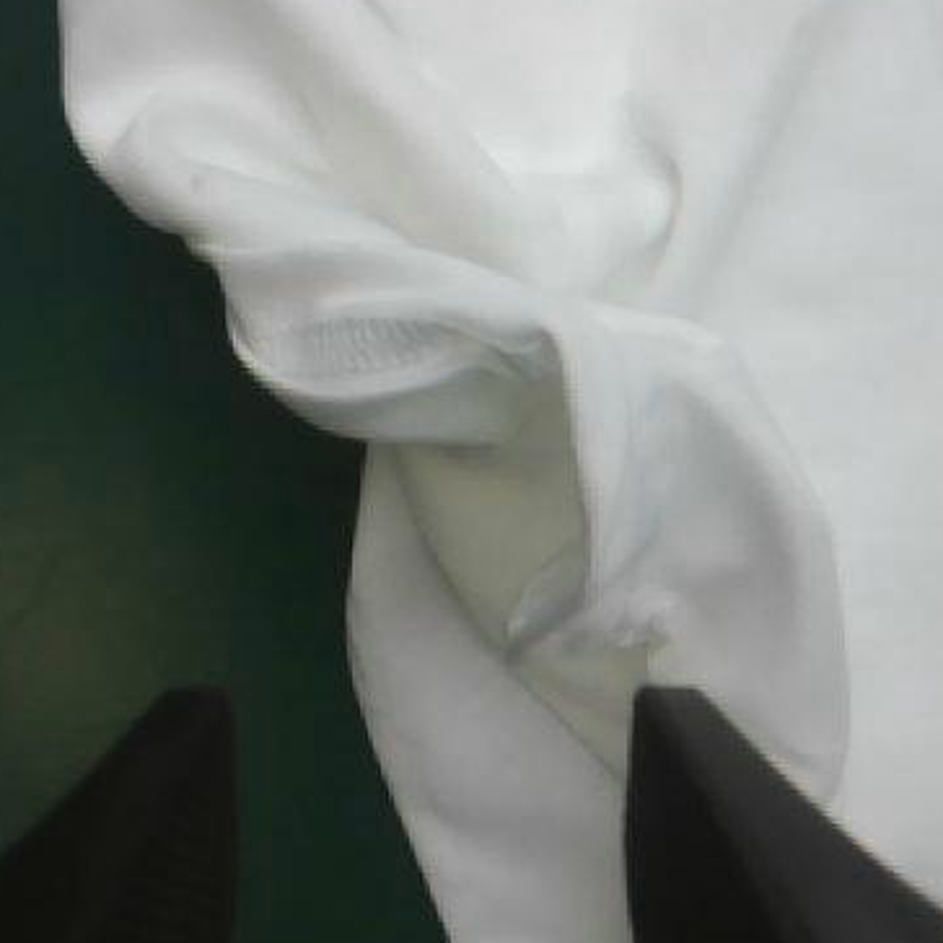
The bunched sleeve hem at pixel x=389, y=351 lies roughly 54 millimeters from the fingertips.
